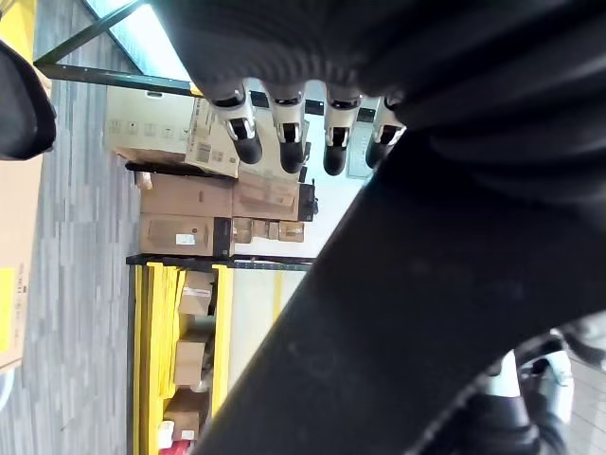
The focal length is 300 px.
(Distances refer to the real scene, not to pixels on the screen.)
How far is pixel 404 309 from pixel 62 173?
137.1 cm

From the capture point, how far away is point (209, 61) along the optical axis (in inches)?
2.98

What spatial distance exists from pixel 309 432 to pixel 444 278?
0.166ft

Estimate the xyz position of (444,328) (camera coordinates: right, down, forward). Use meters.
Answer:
(0.033, 0.020, 0.071)

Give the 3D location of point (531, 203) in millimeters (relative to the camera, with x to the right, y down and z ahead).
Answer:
(50, -10, 66)

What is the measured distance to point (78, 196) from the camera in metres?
1.154

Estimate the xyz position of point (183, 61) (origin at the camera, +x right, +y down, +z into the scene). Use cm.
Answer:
(-3.4, -5.0, 7.9)

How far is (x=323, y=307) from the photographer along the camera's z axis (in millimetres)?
81

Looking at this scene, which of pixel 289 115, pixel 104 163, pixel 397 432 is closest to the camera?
pixel 397 432

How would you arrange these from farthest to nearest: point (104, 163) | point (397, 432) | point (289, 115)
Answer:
point (104, 163) > point (289, 115) > point (397, 432)

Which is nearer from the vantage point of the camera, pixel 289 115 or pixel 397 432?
pixel 397 432

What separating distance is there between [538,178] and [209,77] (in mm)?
85

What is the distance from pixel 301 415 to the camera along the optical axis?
7.4cm

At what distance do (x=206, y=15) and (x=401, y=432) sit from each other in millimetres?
101

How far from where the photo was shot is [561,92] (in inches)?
1.96

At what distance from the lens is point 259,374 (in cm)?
8.2

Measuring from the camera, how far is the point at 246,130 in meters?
0.140

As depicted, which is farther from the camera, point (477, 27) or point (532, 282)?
point (532, 282)

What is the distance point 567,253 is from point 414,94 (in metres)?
0.058

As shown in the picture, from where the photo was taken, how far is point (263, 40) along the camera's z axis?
6.6 centimetres

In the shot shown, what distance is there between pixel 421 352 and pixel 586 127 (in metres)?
0.055

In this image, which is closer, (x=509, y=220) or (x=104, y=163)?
(x=509, y=220)

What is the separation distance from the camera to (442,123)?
0.061 metres
